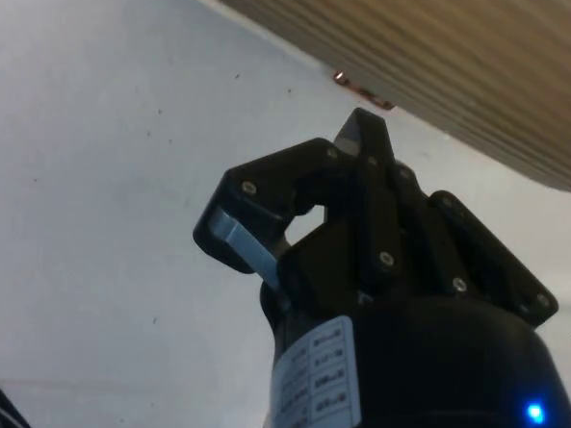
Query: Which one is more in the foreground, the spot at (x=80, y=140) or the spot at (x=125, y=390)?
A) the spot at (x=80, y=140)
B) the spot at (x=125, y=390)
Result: A)
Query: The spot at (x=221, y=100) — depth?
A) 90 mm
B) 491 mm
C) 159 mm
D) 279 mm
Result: B)
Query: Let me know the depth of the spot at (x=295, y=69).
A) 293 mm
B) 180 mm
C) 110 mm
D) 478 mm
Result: D)
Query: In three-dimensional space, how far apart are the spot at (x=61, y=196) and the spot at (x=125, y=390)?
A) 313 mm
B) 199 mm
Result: A)
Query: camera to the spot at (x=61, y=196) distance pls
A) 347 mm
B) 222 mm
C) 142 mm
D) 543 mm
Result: D)
